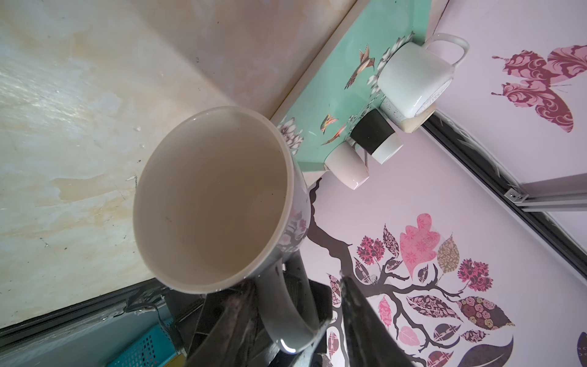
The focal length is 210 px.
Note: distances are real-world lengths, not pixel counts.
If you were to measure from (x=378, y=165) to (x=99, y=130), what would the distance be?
0.703 metres

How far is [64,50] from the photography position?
0.103 meters

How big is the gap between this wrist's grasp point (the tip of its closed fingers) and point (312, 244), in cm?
65.7

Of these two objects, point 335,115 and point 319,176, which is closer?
point 335,115

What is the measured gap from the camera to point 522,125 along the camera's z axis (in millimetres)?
458

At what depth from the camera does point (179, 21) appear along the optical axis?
12.5 centimetres

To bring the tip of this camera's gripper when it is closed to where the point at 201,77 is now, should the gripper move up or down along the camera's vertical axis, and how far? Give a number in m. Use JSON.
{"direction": "up", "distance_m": 0.122}

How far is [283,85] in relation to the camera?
0.229m

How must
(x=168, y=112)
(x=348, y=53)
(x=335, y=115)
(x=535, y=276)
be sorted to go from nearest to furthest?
(x=168, y=112)
(x=348, y=53)
(x=335, y=115)
(x=535, y=276)

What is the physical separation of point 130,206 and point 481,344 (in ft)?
2.838

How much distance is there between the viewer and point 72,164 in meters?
0.146

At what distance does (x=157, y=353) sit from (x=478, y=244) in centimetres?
100.4

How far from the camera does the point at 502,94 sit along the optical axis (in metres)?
0.448

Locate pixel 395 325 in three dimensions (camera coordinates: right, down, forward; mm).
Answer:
(300, 428, 620)

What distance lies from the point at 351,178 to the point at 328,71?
0.988 feet

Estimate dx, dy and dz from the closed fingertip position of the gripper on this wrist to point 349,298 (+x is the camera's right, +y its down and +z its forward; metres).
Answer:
(0.022, -0.004, -0.011)

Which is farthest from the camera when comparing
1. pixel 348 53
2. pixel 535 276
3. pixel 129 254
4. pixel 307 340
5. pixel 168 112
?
pixel 535 276

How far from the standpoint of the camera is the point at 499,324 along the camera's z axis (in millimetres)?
559

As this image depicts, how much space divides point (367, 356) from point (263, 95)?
0.214m

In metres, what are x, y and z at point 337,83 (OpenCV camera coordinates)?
(0.058, -0.122, 0.293)

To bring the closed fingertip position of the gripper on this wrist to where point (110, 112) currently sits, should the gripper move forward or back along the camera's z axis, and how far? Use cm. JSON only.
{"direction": "forward", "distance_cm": 4.3}

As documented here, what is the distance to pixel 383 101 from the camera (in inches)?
19.31

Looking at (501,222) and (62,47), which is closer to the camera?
(62,47)

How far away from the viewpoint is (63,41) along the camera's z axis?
101 mm

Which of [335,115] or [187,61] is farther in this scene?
[335,115]

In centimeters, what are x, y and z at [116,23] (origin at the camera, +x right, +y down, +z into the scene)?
(-9.6, -7.5, 10.8)

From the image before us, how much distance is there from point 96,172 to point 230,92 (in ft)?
0.402
